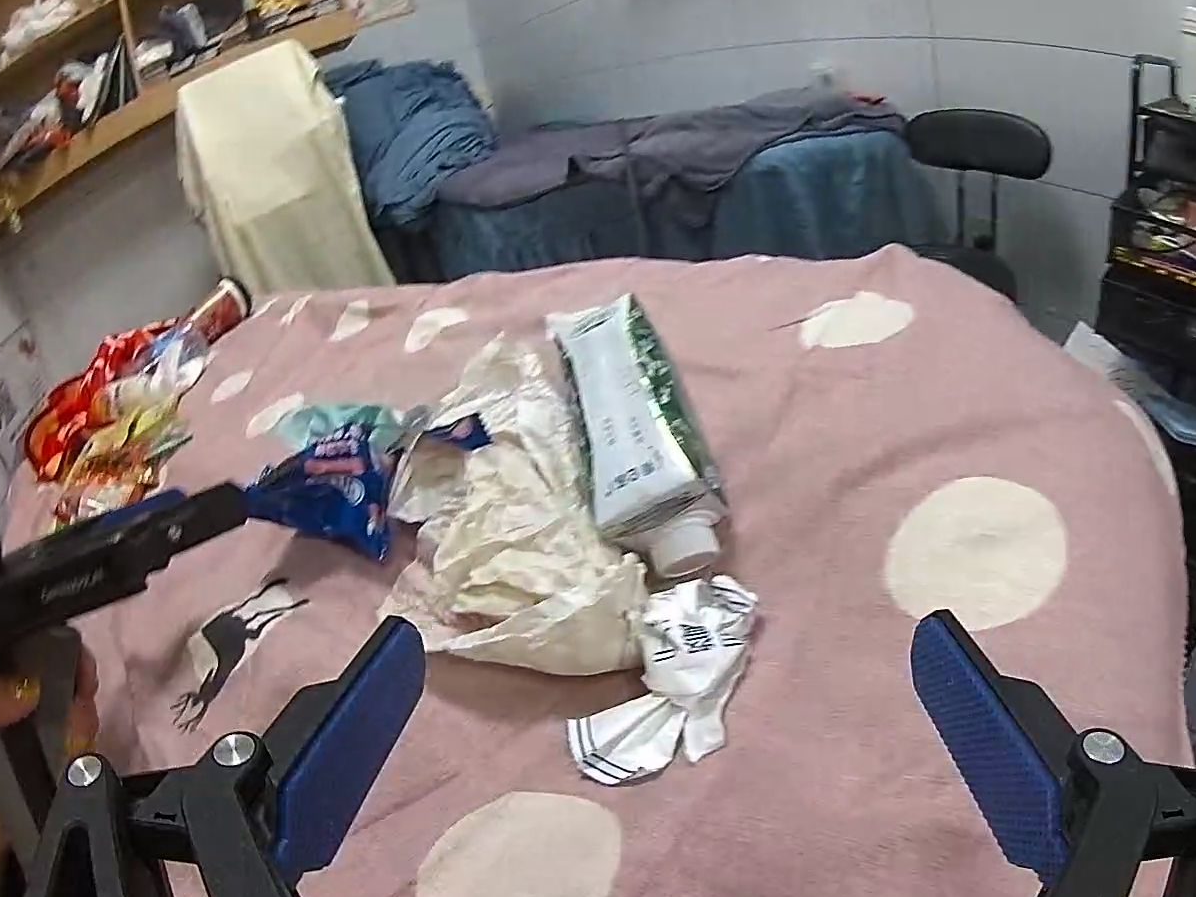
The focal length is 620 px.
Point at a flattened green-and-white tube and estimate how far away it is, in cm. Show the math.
Pixel: (642, 424)
Endpoints: (587, 458), (698, 425)
Size in the image = √((698 - 587)² + (458 - 425)²) = 116 px
True size ≈ 4.7 cm
Distance = focal length · true size / size in the image = 620 · 4.7 / 116 = 25.1 cm
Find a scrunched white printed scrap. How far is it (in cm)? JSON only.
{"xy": [692, 666], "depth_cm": 20.2}
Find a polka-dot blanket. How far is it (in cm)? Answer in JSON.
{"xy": [857, 806], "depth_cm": 14.3}
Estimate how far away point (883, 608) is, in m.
0.200
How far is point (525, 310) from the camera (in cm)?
49.6
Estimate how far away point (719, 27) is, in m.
1.436
